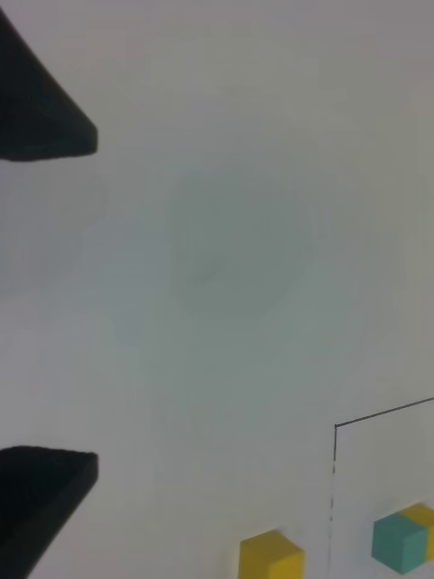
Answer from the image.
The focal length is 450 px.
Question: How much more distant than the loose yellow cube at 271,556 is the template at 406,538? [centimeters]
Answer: 7.9 centimeters

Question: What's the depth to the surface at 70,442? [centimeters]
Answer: 27.4 centimeters

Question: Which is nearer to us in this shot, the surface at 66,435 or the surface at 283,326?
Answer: the surface at 66,435

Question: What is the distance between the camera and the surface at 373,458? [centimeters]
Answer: 43.6 centimeters

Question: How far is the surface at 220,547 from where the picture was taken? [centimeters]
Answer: 34.0 centimeters

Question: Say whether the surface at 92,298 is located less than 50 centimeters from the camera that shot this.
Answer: yes

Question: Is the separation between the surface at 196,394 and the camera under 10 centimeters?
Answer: no

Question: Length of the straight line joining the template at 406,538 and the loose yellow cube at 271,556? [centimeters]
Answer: 15.6 centimeters

